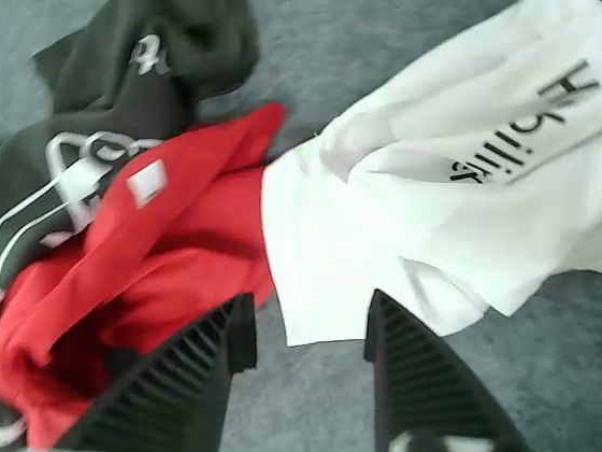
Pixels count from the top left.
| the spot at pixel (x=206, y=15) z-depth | 0.272 metres |
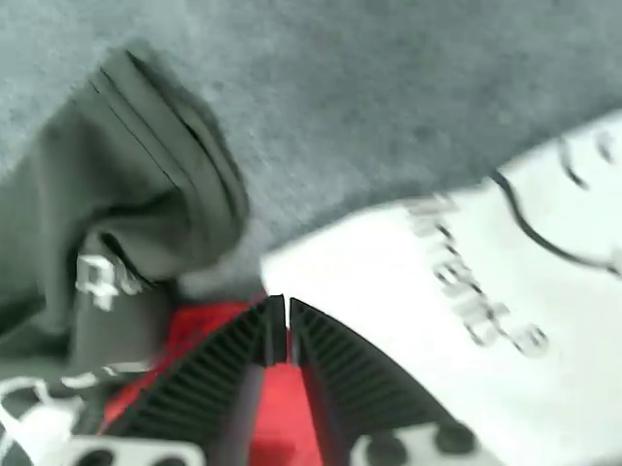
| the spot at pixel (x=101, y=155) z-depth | 0.170 metres |
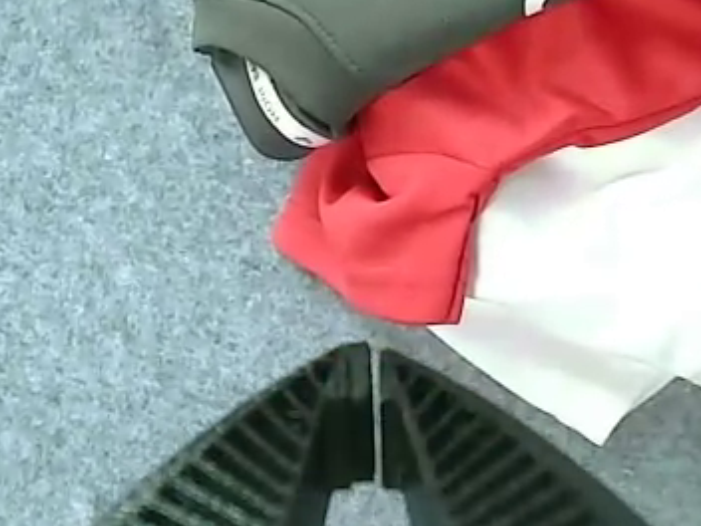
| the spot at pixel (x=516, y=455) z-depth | 0.106 metres |
